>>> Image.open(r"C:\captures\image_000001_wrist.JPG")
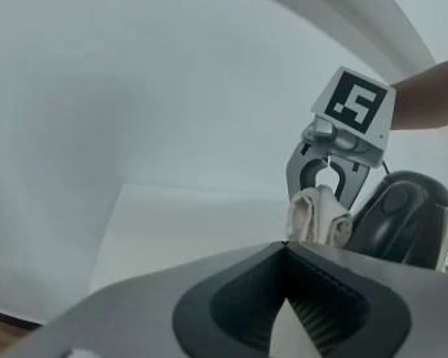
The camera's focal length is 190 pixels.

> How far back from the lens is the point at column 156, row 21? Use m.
about 0.346 meters
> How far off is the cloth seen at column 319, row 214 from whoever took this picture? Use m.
about 0.182 meters
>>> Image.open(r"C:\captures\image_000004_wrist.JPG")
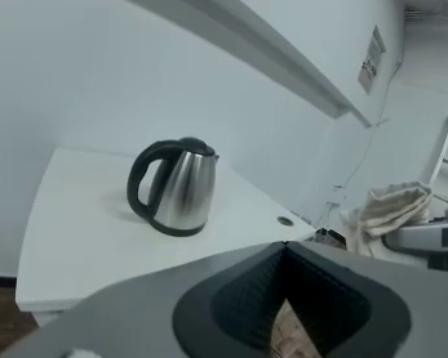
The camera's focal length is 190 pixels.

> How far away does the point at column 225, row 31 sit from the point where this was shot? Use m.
about 0.681 meters
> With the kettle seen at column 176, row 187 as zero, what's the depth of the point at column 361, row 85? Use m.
about 0.698 meters
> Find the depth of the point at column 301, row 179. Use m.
about 1.501 meters
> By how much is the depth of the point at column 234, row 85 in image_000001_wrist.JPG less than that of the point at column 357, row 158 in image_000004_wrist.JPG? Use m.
1.275 meters
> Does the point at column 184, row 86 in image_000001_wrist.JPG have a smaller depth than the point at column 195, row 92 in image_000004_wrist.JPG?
yes
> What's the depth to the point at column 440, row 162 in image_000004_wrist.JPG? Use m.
about 0.984 meters
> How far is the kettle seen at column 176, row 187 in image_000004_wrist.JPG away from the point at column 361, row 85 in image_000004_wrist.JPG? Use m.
about 1.497 meters
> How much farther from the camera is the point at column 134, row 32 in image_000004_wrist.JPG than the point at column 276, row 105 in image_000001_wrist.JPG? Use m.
0.081 meters
